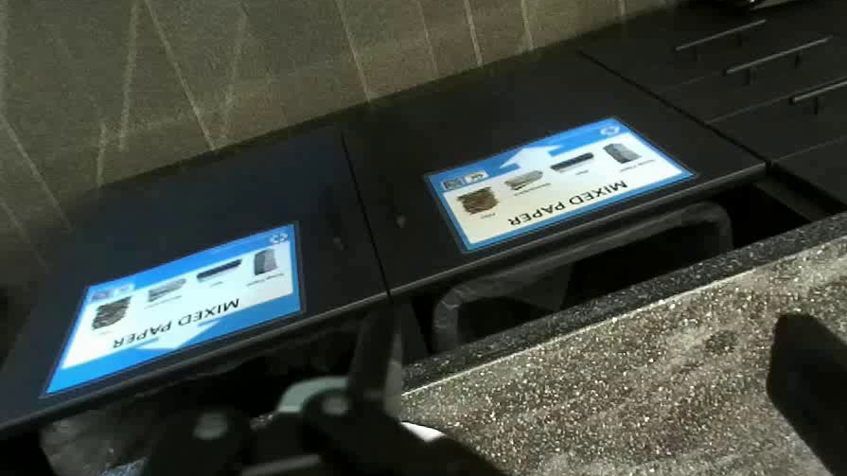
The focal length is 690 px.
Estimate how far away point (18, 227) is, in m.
1.299
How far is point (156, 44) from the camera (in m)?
1.199
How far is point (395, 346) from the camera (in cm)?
14.1
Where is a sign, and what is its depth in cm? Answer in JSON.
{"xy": [511, 194], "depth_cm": 84.4}
